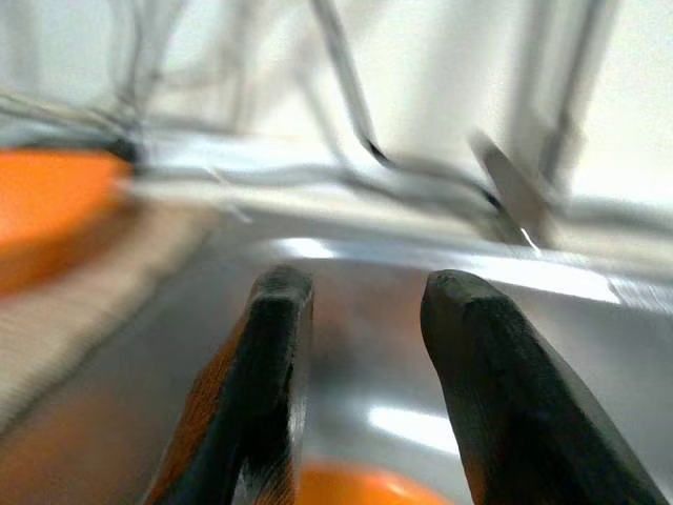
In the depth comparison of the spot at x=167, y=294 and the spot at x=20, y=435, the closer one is the spot at x=20, y=435.
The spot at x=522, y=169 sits 0.274 m from the camera.
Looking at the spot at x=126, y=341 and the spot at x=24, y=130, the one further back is the spot at x=24, y=130.
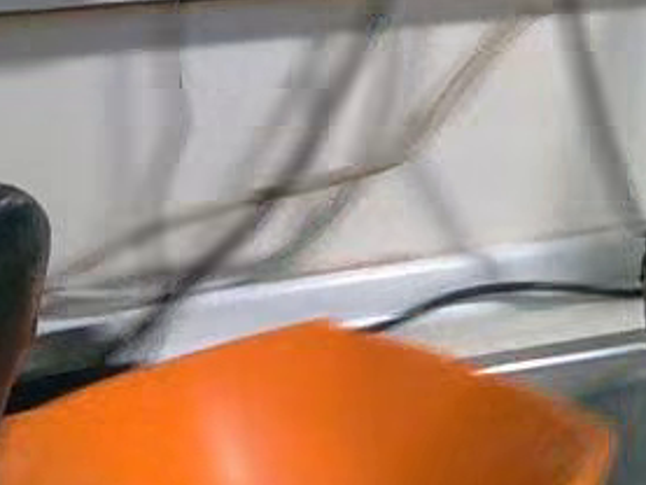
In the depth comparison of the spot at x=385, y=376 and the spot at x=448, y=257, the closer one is the spot at x=385, y=376.
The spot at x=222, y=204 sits 0.516 m from the camera.
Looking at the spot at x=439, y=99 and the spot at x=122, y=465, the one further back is the spot at x=439, y=99.
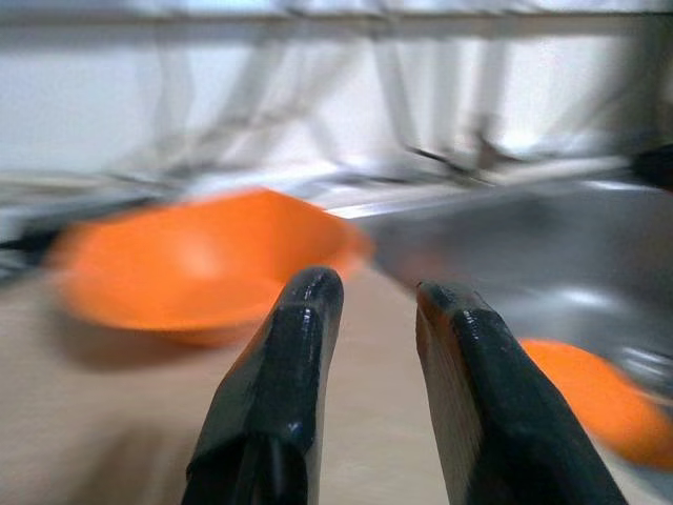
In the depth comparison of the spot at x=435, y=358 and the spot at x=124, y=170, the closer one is the spot at x=435, y=358.
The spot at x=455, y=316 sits 0.077 m from the camera.
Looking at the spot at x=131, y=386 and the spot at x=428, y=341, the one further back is the spot at x=131, y=386.
